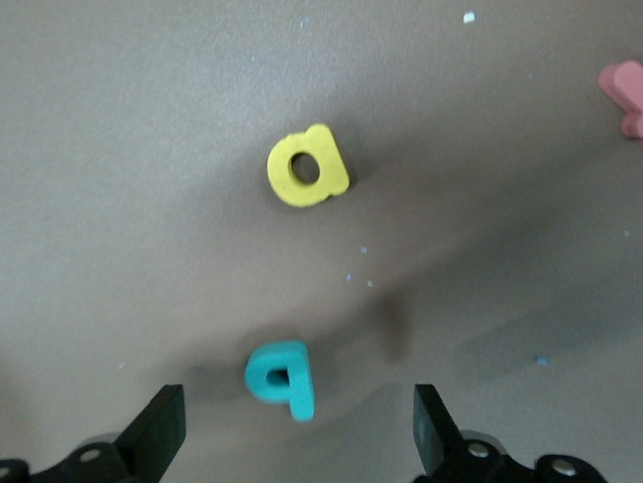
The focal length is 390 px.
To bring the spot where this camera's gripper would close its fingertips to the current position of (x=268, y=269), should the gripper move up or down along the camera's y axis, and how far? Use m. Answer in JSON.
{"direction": "up", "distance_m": 0.053}

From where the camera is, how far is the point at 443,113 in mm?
132

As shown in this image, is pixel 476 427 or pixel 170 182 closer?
pixel 170 182

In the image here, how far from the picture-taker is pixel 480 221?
142 mm

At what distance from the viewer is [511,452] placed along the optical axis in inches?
6.59

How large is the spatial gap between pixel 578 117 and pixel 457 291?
7.3cm

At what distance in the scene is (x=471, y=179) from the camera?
138 millimetres

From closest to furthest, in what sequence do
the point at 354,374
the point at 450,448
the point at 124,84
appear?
the point at 450,448
the point at 124,84
the point at 354,374

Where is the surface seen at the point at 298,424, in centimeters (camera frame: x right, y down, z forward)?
(-1.1, 7.6, 16.6)

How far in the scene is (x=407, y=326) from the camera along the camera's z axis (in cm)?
15.3

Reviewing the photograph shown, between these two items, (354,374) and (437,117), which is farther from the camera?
(354,374)

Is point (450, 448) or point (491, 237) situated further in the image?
point (491, 237)

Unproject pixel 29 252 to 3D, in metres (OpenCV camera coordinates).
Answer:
(-0.114, 0.002, 0.149)

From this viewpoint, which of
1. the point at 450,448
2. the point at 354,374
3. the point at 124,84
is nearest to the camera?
the point at 450,448

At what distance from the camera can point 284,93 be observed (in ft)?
0.432

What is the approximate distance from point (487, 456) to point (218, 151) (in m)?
0.125

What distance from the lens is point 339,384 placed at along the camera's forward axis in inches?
6.34

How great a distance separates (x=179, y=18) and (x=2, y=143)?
0.258 feet

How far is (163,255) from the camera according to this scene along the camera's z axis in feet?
0.485

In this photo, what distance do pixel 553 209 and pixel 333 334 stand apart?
3.70 inches

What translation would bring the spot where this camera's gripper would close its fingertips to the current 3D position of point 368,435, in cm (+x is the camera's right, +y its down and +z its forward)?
(2.9, 1.9, 0.3)

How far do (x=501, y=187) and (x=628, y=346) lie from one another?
8.5 cm

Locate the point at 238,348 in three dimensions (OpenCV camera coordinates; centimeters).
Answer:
(-3.5, 4.2, 15.8)

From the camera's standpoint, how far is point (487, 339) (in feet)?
0.505

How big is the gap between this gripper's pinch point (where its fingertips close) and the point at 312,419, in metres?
0.013

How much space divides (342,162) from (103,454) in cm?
11.0

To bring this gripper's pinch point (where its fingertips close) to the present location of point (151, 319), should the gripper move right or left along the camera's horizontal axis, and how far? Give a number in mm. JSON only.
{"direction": "left", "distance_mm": 59}
